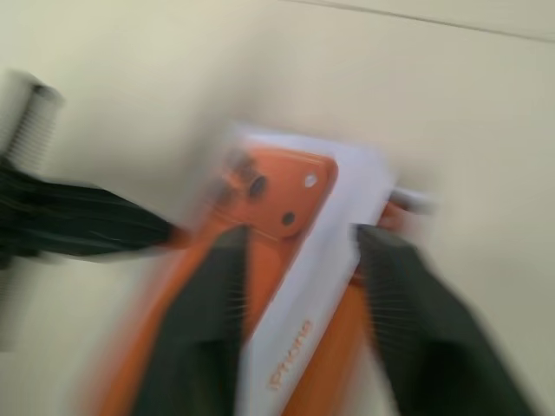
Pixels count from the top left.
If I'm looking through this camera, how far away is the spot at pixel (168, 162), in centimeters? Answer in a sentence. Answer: The z-distance from the camera to the spot at pixel (168, 162) is 23.5 cm.
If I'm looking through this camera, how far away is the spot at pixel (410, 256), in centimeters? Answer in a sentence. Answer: The z-distance from the camera to the spot at pixel (410, 256) is 7.7 cm.
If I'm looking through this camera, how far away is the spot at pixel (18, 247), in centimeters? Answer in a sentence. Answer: The z-distance from the camera to the spot at pixel (18, 247) is 14.1 cm.
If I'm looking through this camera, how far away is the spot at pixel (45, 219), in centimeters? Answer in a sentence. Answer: The z-distance from the camera to the spot at pixel (45, 219) is 14.4 cm.
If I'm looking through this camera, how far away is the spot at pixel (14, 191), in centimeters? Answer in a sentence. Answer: The z-distance from the camera to the spot at pixel (14, 191) is 14.2 cm.
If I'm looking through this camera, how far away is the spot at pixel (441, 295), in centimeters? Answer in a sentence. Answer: The z-distance from the camera to the spot at pixel (441, 295) is 6.8 cm.
